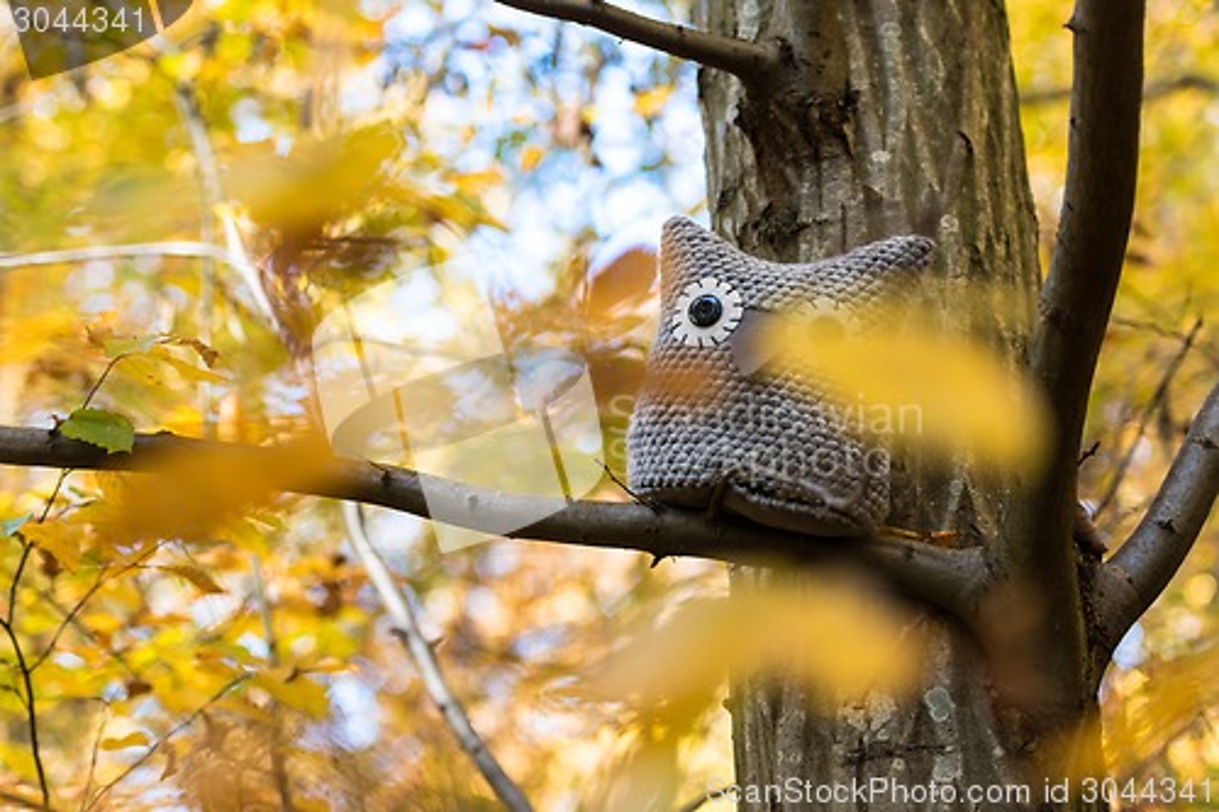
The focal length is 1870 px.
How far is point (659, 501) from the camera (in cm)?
117.1
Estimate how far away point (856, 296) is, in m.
1.170
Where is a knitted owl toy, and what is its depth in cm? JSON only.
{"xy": [759, 393], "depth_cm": 117.3}
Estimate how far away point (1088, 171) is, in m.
1.036
